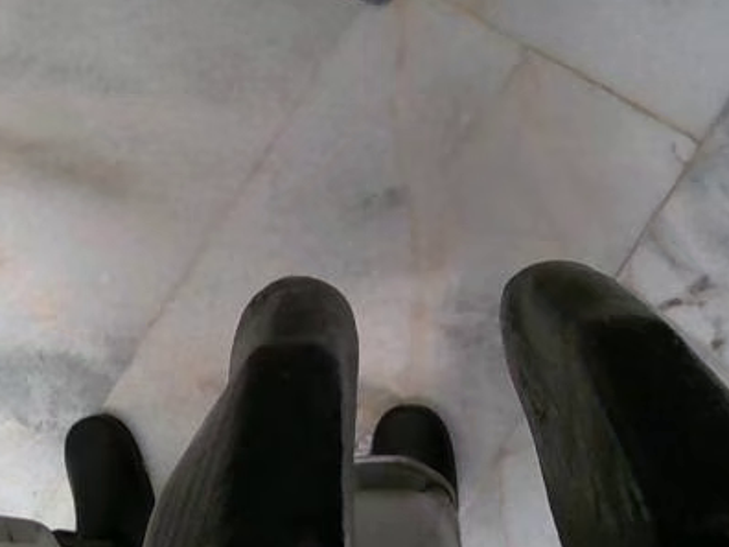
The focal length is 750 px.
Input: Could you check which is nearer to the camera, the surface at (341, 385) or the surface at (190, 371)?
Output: The surface at (341, 385).
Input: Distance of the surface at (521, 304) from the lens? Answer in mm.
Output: 97 mm.
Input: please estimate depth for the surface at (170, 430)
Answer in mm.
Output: 665 mm.
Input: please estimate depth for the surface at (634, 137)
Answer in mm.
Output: 650 mm.
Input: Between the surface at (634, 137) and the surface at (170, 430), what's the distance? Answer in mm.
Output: 483 mm.
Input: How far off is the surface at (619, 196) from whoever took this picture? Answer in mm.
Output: 647 mm.
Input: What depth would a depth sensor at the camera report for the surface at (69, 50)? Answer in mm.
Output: 712 mm.
